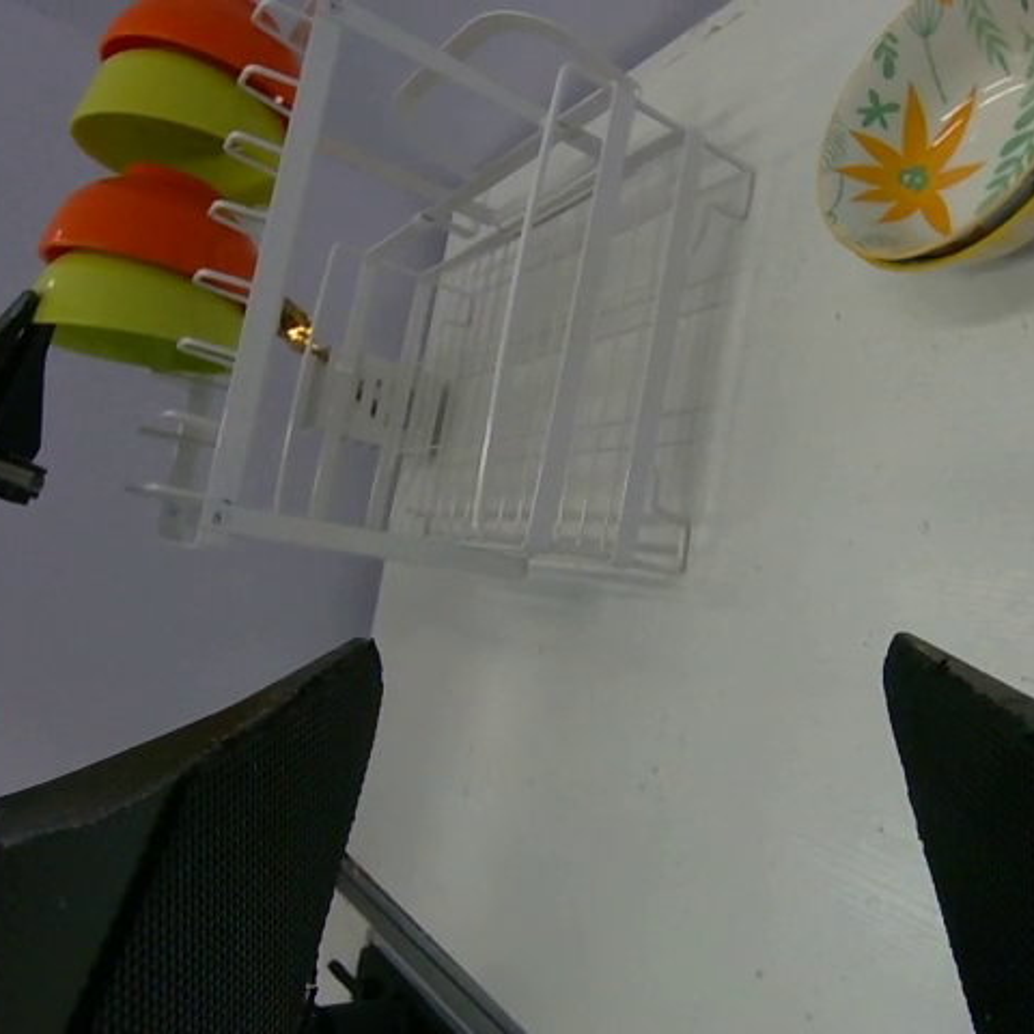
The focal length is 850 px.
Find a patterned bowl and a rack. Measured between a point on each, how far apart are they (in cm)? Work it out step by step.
Patterned bowl: at (953, 113), depth ~ 37.1 cm
Rack: at (518, 431), depth ~ 69.3 cm
Difference across the image ~ 26.0 cm
Depth difference = 69.3 - 37.1 = 32.2 cm
Distance = sqrt(difference across the image**2 + depth difference**2) = sqrt(26.0**2 + 32.2**2) = 41.4 cm
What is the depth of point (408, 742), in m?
0.752
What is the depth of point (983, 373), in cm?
36.3
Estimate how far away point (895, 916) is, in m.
0.348
